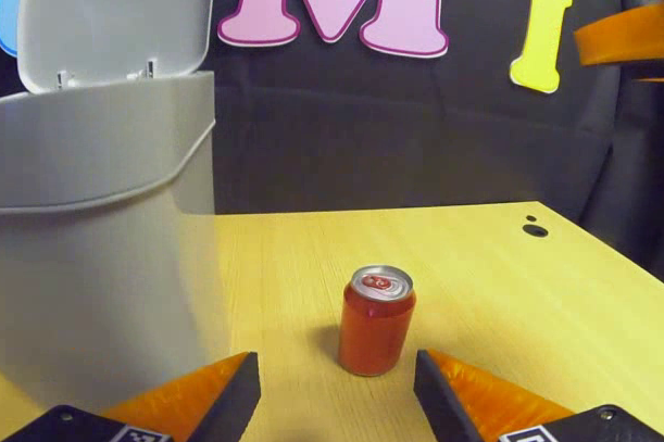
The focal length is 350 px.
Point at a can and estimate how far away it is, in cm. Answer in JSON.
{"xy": [381, 299], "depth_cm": 27.6}
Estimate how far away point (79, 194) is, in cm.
9.9
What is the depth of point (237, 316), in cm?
38.7
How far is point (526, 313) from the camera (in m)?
0.406
